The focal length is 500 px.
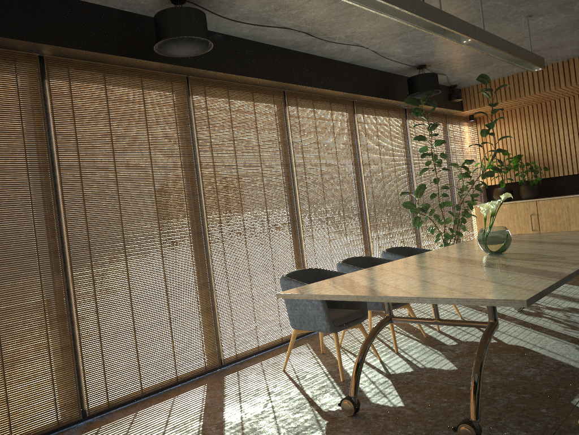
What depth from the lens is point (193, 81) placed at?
5.27 meters

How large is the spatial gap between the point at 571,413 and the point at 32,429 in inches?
153

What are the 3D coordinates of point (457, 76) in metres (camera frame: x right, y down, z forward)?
(2.81, -2.37, 8.42)

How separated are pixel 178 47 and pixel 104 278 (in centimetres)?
210

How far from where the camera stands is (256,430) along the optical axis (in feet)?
11.8

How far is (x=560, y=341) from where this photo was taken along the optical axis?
4.79 m

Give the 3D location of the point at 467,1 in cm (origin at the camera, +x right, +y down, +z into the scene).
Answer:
(186, -225, 524)

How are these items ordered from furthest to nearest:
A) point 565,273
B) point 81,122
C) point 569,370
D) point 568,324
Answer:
point 568,324 > point 81,122 > point 569,370 > point 565,273

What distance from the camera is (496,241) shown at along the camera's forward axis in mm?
4467

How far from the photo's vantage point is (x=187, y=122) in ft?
17.0

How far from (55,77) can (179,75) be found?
4.20 feet

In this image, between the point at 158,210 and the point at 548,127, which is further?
the point at 548,127

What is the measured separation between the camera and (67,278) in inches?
165

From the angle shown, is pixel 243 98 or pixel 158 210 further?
pixel 243 98

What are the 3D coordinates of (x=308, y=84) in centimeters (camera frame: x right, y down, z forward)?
(24, -166, 625)

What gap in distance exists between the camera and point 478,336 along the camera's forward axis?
5.31 m

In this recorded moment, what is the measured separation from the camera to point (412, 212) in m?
8.23

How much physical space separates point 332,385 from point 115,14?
375cm

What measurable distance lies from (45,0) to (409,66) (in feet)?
16.8

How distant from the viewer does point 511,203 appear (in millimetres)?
9487

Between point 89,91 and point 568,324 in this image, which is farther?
point 568,324

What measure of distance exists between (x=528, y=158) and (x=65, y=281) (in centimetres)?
880

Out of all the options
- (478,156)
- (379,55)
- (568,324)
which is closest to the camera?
(568,324)
